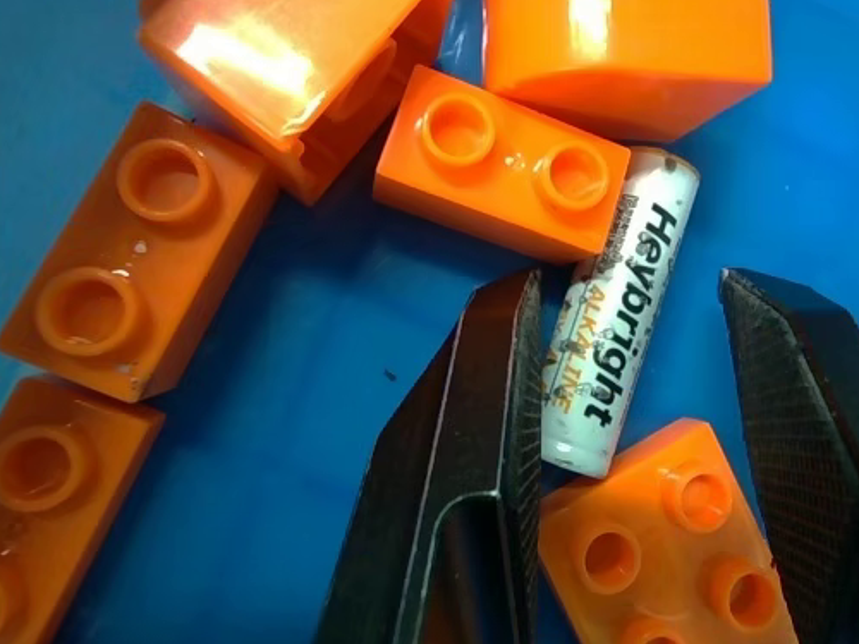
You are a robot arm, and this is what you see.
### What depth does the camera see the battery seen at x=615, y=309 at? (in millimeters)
101 millimeters

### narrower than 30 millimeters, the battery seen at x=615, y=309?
yes

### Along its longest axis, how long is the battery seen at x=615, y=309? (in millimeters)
50 millimeters

